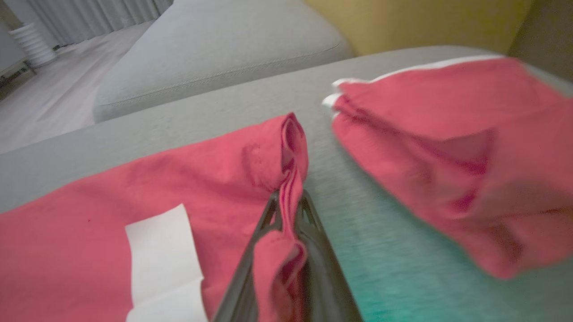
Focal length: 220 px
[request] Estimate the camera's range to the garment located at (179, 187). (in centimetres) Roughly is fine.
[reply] 13 cm or so.
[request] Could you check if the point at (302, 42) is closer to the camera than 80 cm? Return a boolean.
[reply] true
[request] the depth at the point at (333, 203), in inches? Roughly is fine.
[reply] I'd estimate 5 in.
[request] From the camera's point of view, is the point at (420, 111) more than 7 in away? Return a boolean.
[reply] false
